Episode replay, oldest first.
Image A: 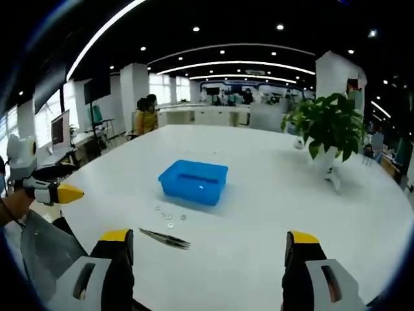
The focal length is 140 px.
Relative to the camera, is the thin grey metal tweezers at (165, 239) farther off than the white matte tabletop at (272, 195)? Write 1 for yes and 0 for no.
0
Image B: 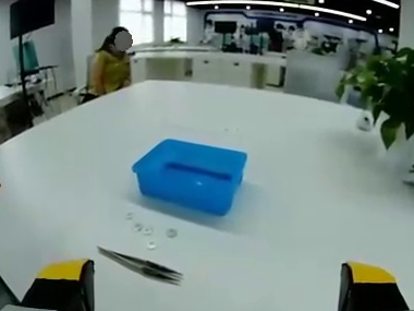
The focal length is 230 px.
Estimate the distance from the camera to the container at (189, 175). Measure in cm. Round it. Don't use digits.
Forty-three centimetres
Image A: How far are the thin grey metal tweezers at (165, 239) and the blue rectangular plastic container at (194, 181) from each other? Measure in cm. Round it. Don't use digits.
Twenty-one centimetres
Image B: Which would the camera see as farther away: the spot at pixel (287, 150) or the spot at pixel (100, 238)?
The spot at pixel (287, 150)
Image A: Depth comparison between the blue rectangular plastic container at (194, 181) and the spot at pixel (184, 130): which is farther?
The spot at pixel (184, 130)
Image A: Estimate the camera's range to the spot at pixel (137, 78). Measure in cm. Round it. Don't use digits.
Three hundred eleven centimetres
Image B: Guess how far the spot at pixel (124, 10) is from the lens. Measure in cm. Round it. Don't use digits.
Four hundred fifty-six centimetres
